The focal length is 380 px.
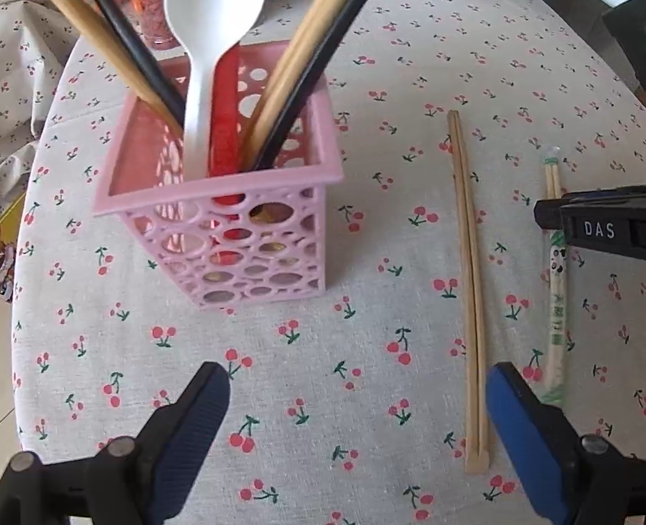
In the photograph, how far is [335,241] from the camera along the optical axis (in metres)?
0.208

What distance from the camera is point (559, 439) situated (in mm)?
68

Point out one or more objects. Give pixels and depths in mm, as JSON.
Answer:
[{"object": "white spoon", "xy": [214, 2], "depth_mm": 108}, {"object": "pink perforated utensil basket", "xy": [224, 194], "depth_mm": 103}, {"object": "cherry-print tablecloth", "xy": [342, 498], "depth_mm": 150}]

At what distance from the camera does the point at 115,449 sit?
0.070 m

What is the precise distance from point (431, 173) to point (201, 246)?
0.507 feet

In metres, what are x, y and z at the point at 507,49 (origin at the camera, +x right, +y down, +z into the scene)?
(0.177, -0.213, 0.301)

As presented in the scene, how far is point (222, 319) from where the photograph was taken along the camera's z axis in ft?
0.620

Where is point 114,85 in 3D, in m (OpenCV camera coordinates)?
(-0.184, -0.152, 0.269)

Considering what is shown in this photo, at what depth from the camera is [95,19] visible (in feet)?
0.316

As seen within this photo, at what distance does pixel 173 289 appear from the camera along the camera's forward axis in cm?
19.6

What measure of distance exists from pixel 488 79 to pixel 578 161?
0.339ft

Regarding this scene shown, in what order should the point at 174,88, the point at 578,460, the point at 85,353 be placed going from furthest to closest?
the point at 85,353 > the point at 174,88 > the point at 578,460

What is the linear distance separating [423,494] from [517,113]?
27.7 cm

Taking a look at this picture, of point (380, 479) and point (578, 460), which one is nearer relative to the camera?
point (578, 460)

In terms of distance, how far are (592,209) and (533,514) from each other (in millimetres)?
150

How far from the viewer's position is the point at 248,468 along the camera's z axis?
0.514 ft

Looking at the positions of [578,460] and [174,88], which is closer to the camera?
[578,460]

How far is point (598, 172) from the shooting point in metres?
0.235
